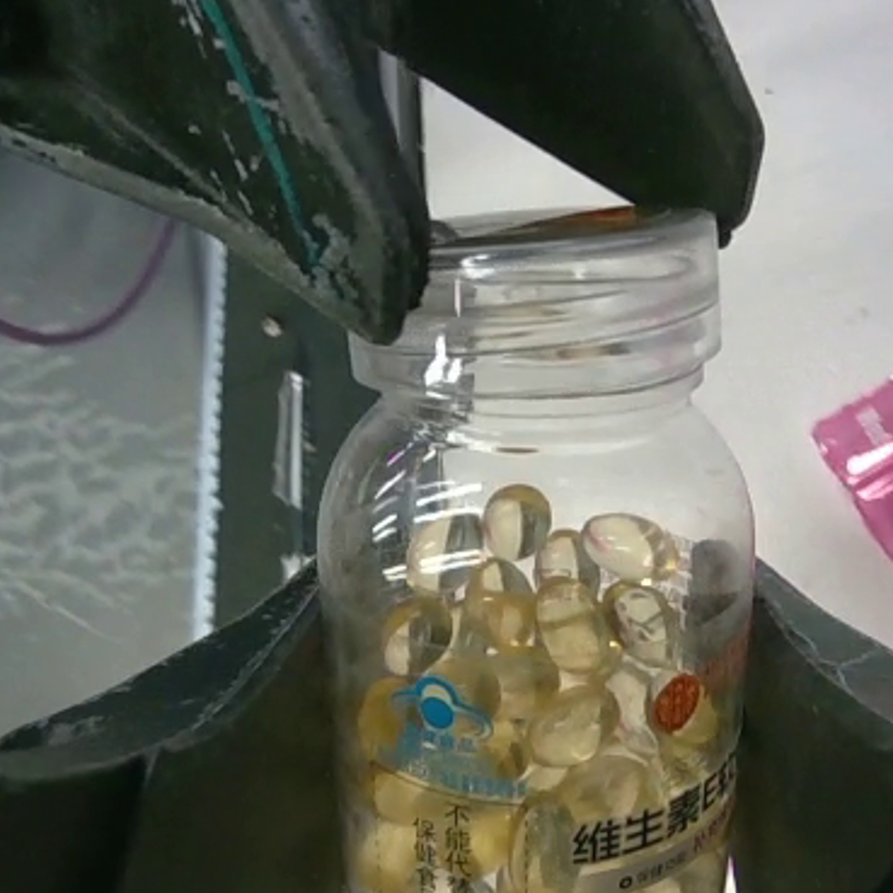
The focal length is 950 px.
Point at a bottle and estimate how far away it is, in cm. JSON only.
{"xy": [538, 550], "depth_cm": 8.7}
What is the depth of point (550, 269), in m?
0.081
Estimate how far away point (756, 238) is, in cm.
39.1
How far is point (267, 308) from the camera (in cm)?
49.9
